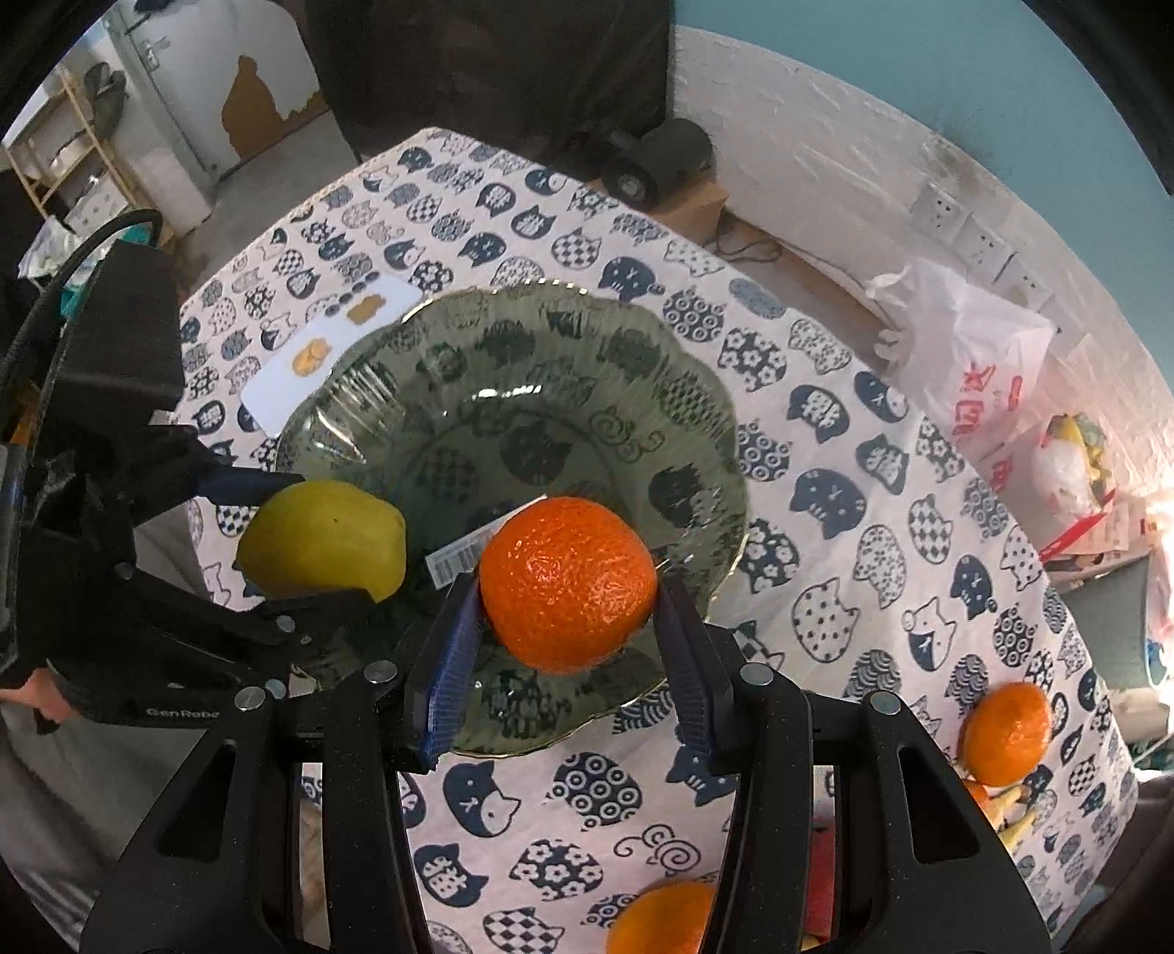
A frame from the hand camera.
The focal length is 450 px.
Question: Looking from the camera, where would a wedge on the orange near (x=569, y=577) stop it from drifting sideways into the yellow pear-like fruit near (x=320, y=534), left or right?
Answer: left

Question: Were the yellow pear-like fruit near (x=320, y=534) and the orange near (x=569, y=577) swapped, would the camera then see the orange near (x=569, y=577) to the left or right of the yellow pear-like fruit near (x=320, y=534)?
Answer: left

